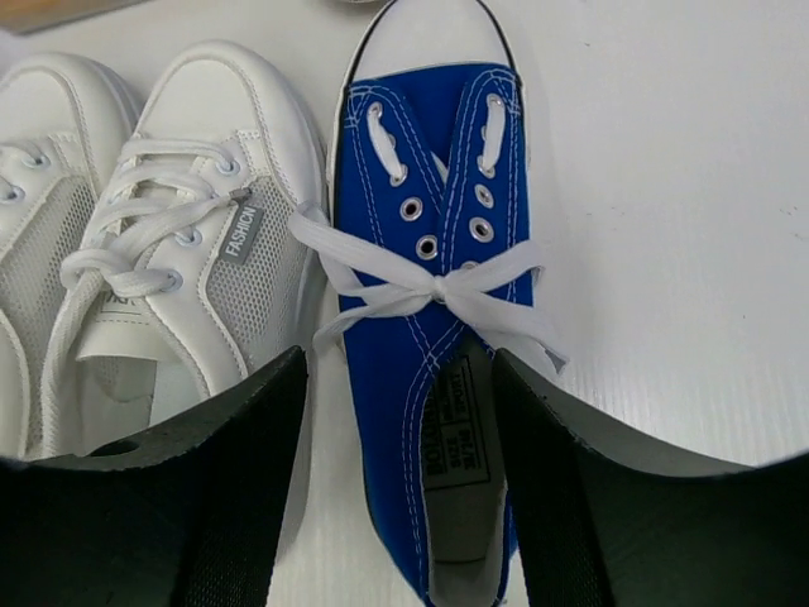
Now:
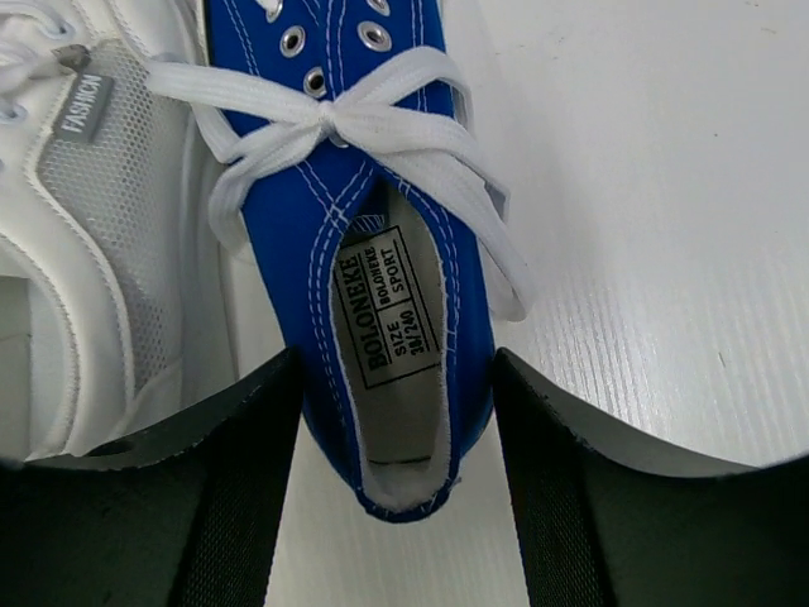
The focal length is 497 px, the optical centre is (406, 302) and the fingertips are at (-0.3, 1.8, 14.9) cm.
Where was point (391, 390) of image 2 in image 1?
[444, 496]
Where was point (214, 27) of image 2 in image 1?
[344, 181]
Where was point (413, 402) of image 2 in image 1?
[463, 510]
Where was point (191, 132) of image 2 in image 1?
[311, 252]
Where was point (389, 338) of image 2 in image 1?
[448, 450]
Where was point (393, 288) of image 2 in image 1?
[456, 408]
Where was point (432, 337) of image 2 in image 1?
[484, 456]
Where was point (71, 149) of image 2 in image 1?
[229, 269]
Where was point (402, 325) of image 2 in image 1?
[460, 441]
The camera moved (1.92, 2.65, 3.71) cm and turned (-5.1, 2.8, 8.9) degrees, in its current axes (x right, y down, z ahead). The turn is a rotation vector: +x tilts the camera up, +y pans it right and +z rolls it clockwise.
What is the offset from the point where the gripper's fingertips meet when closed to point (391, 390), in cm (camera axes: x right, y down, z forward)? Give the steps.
Same point in image 1: (444, 496)
Lens distortion: small
Corrected for the turn = (444, 496) rotated by (5.1, -2.8, -8.9) degrees = (444, 440)
Parallax in x = 444 - 391 = 53 px
Pixels from centre = 444 - 406 = 38 px
Depth = (focal length × move right - pixels from centre × move ahead) / parallax = (497 × 1.92 - 38 × 3.71) / 53 = (954.24 - 140.98) / 53 = 813.26 / 53 = 15.3 cm
Right of the camera = (x - centre x) × depth / focal length = (391 - 406) × 15.3 / 497 = -0.5 cm
Down from the camera = (y - centre y) × depth / focal length = (390 - 302) × 15.3 / 497 = 2.7 cm
From the fingertips = (right, down, depth) - fingertips = (-0.5, 2.7, 15.3) - (-0.3, 1.8, 14.9) = (-0.2, 0.9, 0.4) cm
Is that point where the fingertips would close? yes
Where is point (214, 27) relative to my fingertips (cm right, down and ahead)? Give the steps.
Same point in image 1: (344, 181)
Lens distortion: small
Corrected for the turn = (344, 181) rotated by (5.1, -2.8, -8.9) degrees = (295, 145)
Parallax in y = 145 - 27 = 118 px
Pixels from centre = 145 - 302 = -157 px
Depth = (focal length × move down - pixels from centre × move ahead) / parallax = (497 × 2.65 - (-157) × 3.71) / 118 = (1317.05 - (-582.47)) / 118 = 1899.52 / 118 = 16.1 cm
Right of the camera ≈ -6.3 cm
Down from the camera ≈ -9.1 cm
From the fingertips = (right, down, depth) - fingertips = (-6.3, -9.1, 16.1) - (-0.3, 1.8, 14.9) = (-6.0, -10.9, 1.2) cm
Is that point where the fingertips would close? no
